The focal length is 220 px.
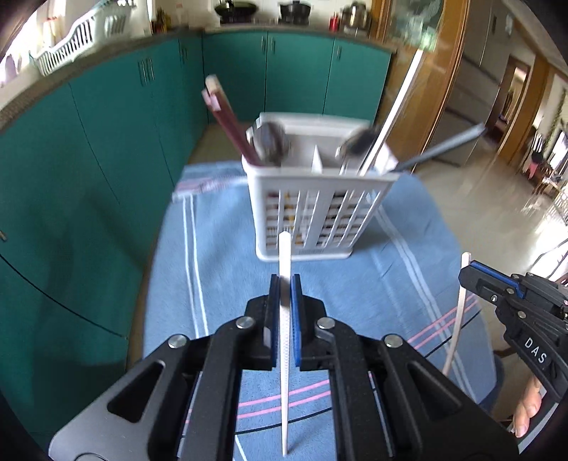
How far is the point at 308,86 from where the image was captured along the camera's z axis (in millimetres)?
1254

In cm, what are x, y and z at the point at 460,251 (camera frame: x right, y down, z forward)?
(34.8, 5.0, 32.3)

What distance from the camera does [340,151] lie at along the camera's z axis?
232mm

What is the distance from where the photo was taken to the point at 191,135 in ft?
3.693

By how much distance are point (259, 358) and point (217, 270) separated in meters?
0.231

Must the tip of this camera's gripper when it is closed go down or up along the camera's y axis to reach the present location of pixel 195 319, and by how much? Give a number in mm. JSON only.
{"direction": "down", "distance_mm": 80}

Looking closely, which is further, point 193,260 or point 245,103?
point 245,103

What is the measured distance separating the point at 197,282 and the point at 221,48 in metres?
1.428

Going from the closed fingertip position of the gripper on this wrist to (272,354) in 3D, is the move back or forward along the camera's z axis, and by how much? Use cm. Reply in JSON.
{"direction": "back", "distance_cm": 6.5}

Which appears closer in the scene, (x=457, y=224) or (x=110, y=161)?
(x=110, y=161)

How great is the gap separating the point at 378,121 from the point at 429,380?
1.737m

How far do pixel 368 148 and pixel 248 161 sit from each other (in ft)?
0.450

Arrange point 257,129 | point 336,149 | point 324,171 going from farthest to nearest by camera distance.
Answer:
point 336,149, point 257,129, point 324,171

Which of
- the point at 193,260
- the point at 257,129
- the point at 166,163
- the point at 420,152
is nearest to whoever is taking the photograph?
the point at 257,129

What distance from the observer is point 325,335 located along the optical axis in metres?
0.071

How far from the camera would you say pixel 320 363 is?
64mm

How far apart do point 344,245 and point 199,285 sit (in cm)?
19.8

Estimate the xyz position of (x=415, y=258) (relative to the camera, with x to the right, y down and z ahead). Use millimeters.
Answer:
(218, 54, 311)

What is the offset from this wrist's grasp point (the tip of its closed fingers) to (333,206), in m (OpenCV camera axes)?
(0.049, -0.054, 0.080)

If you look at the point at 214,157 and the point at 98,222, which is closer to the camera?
the point at 98,222

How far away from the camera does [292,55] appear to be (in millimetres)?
1073

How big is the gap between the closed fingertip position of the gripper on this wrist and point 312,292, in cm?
15.6

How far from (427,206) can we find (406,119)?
1018 mm

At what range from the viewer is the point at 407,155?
111.1 centimetres

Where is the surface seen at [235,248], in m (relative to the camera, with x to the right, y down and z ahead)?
(-0.069, 0.031, 0.302)

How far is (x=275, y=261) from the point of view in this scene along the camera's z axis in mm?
296

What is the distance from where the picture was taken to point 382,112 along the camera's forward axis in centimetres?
133.6
